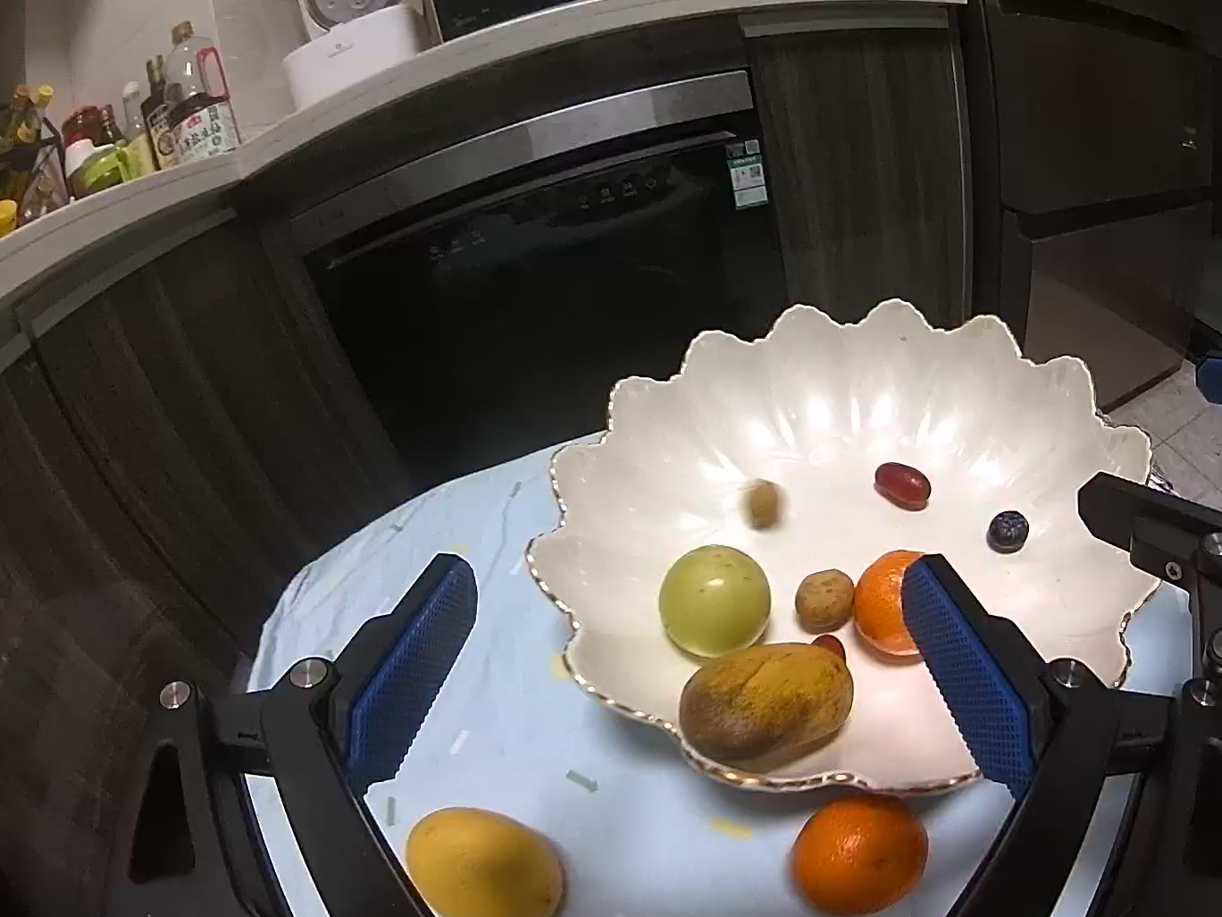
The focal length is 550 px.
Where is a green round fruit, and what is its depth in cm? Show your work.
Position in the image: (715, 601)
Edge pixels: (660, 618), (768, 582)
Size in the image = √((768 − 660)² + (618 − 582)²) = 114 px
Actual size ≈ 4.7 cm
Distance = focal length × actual size / size in the image = 550 × 4.7 / 114 = 22.7 cm
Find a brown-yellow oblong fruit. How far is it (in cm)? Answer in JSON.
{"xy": [765, 702], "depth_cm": 14.1}
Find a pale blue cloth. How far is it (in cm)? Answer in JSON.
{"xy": [517, 694], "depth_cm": 23.1}
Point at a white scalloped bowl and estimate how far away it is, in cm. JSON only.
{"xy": [874, 354], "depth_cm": 32.8}
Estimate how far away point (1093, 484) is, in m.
0.11
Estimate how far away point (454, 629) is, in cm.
9.6
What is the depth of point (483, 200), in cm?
57.2
